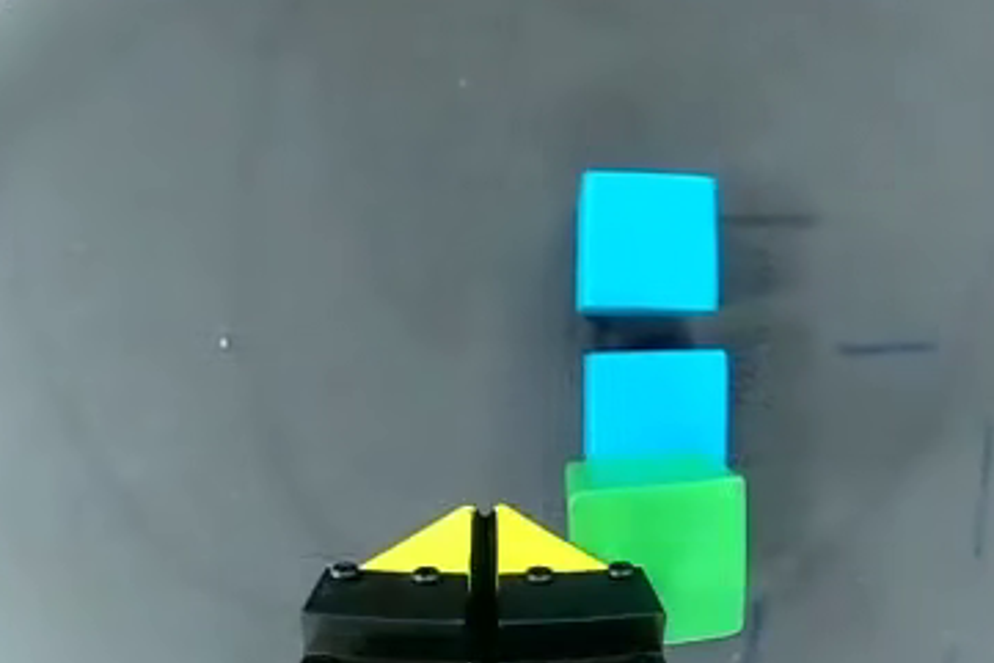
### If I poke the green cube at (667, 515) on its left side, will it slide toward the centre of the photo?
no

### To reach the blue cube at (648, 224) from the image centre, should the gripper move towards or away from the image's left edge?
away from

